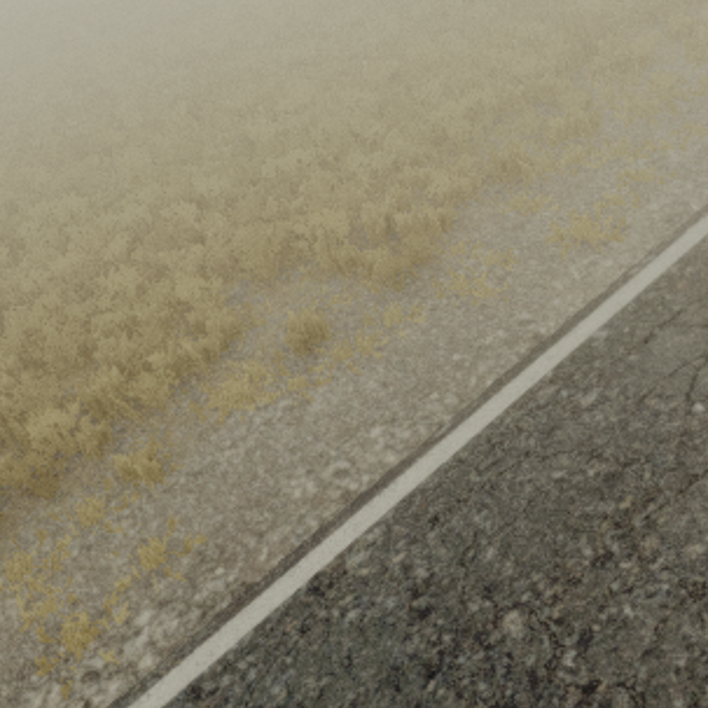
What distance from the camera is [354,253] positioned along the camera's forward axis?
807cm

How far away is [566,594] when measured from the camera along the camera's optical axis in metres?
4.77

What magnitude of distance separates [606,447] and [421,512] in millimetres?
1319

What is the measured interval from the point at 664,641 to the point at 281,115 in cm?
978

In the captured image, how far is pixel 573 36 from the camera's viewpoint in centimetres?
1206

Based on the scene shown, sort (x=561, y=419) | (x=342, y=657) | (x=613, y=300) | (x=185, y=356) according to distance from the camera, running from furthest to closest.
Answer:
(x=185, y=356)
(x=613, y=300)
(x=561, y=419)
(x=342, y=657)

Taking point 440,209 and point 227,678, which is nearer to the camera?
point 227,678

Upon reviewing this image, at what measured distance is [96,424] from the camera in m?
6.71

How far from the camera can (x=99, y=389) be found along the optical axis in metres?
7.00

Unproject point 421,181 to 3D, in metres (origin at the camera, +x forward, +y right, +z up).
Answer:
(9.30, 0.81, 2.20)

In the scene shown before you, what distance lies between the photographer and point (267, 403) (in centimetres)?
686

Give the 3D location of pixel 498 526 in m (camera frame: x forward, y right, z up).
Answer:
(5.22, 0.87, -1.04)

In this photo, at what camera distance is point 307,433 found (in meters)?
6.47

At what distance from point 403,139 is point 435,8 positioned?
589 centimetres

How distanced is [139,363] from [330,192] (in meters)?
3.55

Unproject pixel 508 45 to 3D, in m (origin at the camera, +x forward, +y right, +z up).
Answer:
(12.48, 2.58, 5.28)

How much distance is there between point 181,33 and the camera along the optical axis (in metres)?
17.7

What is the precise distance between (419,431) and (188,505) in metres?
1.93

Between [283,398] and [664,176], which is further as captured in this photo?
[664,176]

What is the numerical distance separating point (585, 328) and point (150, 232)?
6.15 metres

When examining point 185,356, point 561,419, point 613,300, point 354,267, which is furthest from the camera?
point 354,267

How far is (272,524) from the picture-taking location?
19.1ft

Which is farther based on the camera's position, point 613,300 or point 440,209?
point 440,209
